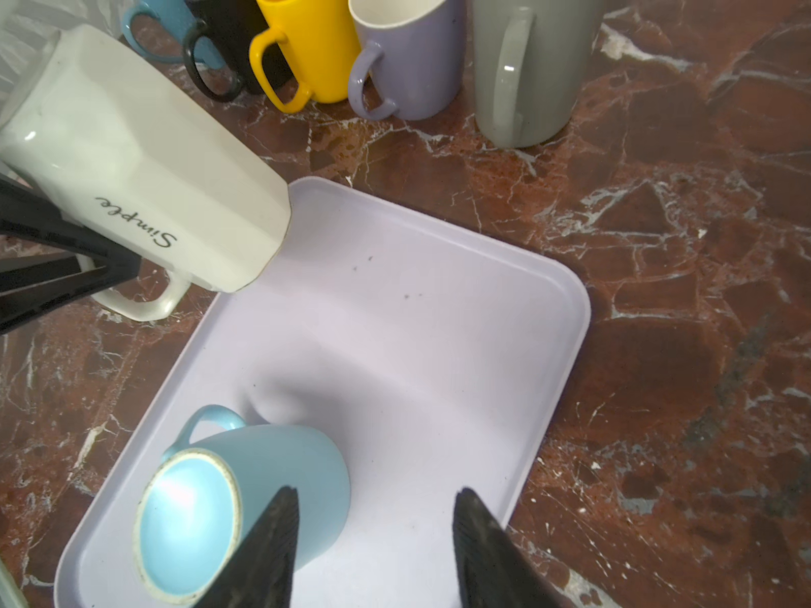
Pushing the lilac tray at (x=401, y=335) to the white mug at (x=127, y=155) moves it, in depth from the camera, closer
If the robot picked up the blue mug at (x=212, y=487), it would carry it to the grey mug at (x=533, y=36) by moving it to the right in the frame.
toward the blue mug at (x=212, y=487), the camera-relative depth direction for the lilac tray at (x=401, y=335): closer
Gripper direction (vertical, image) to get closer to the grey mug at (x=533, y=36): up.
